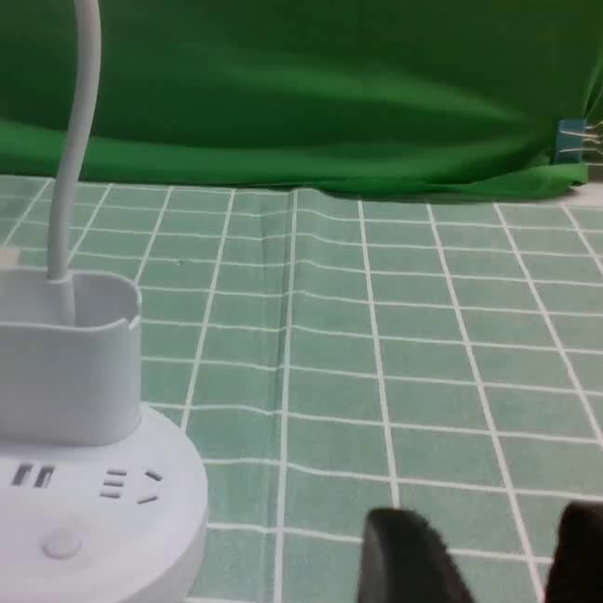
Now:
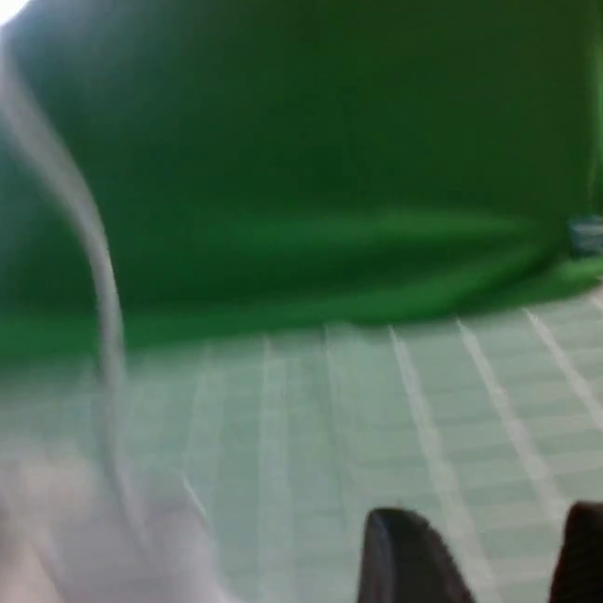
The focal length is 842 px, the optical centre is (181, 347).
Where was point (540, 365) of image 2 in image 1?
[496, 258]
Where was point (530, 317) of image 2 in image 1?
[498, 213]
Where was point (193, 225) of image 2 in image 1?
[179, 52]
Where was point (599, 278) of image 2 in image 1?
[571, 187]
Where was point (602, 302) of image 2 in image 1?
[570, 210]
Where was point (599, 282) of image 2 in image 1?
[570, 191]
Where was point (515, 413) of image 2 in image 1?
[462, 299]
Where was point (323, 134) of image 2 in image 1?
out of view
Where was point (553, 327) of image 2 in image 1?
[517, 225]
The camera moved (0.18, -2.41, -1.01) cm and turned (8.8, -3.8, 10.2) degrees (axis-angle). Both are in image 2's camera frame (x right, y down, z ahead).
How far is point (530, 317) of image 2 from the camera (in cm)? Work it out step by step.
Same point in image 1: (498, 213)
Lens distortion: small
Corrected for the turn = (498, 213) rotated by (-8.8, 3.8, -10.2) degrees = (539, 282)
Shift in y = 282 - 317 = -35 px
Pixels from centre = 282 - 347 = -65 px
Depth = (focal length × move down - pixels from centre × move ahead) / shift = (842 × (-2.41) - (-65) × (-1.01)) / (-35) = (-2029.22 - 65.65) / (-35) = -2094.87 / (-35) = 59.9 cm
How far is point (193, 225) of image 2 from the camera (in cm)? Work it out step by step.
Same point in image 1: (179, 52)
Lens distortion: small
Corrected for the turn = (179, 52) rotated by (-8.8, 3.8, -10.2) degrees = (195, 190)
Shift in y = 190 - 225 = -35 px
Pixels from centre = 190 - 347 = -157 px
Depth = (focal length × move down - pixels from centre × move ahead) / shift = (842 × (-2.41) - (-157) × (-1.01)) / (-35) = (-2029.22 - 158.57) / (-35) = -2187.79 / (-35) = 62.5 cm
